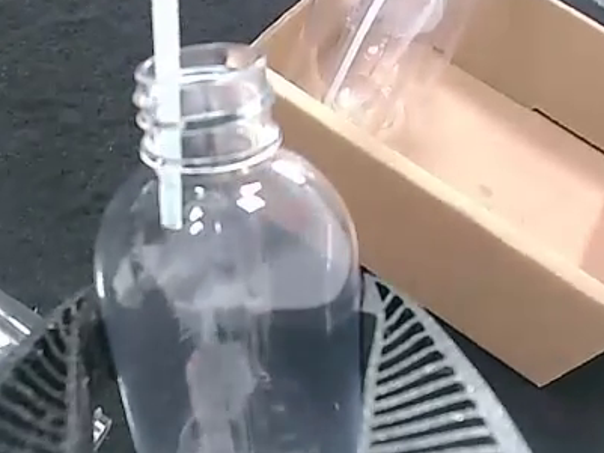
depth of the spot at column 430, row 113	13 inches.
depth of the spot at column 393, row 250	10 inches.
depth of the spot at column 83, row 176	10 inches.
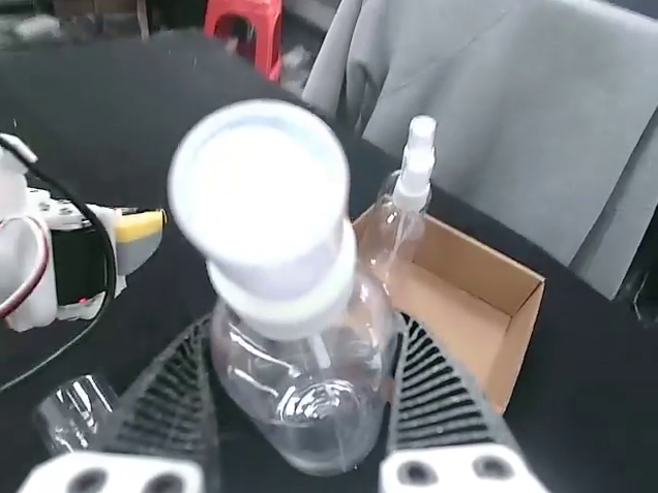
depth of the spot at column 533, row 444	13 inches.
depth of the spot at column 510, row 161	28 inches.
depth of the spot at column 173, row 124	19 inches.
